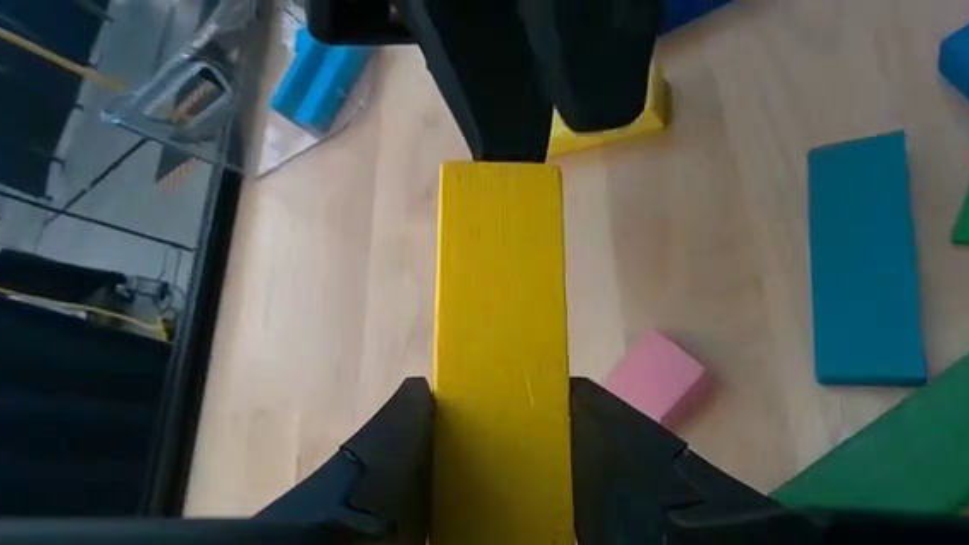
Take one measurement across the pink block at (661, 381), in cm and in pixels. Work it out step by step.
Actual span ≈ 2.7 cm
Endpoints: (626, 355), (693, 405)
Span in pixels = √((693 − 626)² + (405 − 355)²) = 84 px
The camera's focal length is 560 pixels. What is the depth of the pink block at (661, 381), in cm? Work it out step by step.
Distance from the camera = focal length × actual span ÷ span in pixels = 560 × 2.7 ÷ 84 = 18.0 cm
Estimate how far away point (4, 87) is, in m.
2.75
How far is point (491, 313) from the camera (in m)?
0.10
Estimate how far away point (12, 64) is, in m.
2.76
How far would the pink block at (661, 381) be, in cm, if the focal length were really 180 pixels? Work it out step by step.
Distance from the camera = focal length × actual span ÷ span in pixels = 180 × 2.7 ÷ 84 = 5.8 cm
